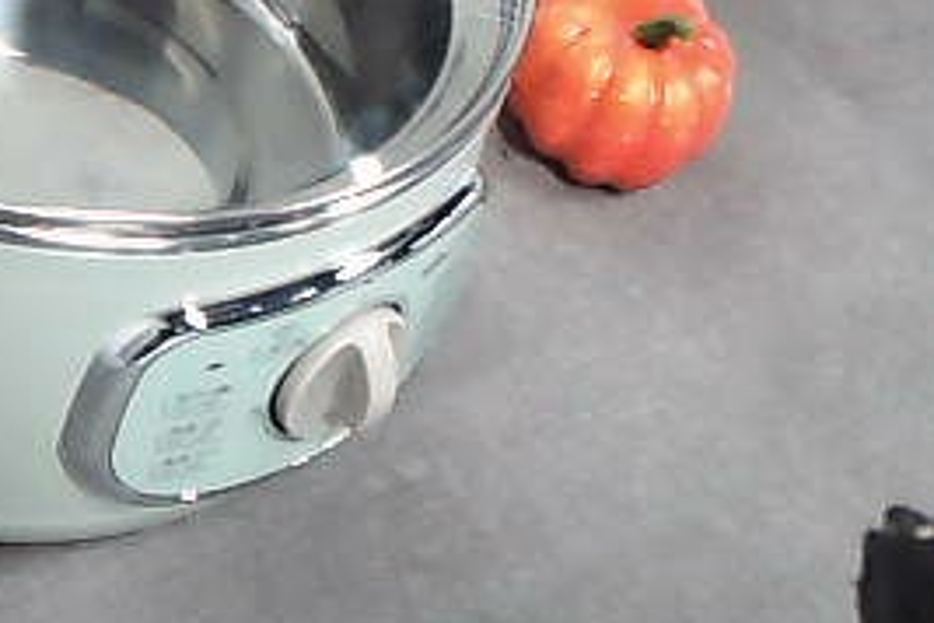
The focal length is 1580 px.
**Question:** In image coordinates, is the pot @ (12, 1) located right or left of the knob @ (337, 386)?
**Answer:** Left

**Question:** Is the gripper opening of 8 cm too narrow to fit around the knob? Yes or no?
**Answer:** No

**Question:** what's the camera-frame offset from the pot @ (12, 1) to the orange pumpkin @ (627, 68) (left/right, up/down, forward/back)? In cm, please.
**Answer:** 20.5 cm right, 1.7 cm down, 3.8 cm forward

